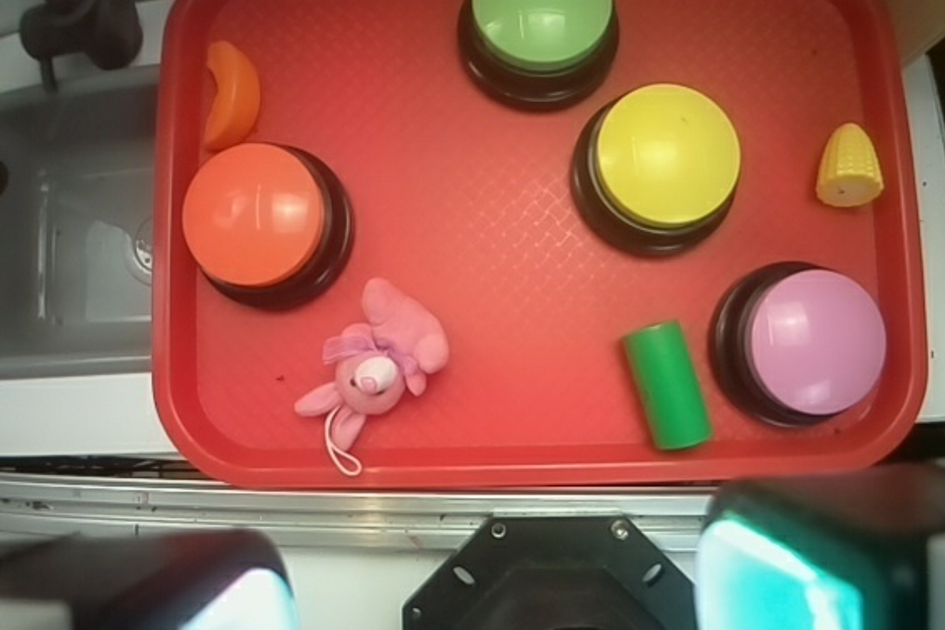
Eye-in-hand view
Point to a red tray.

(x=502, y=245)

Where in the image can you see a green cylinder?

(x=667, y=387)

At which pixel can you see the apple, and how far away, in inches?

no apple visible

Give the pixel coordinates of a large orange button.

(x=260, y=222)

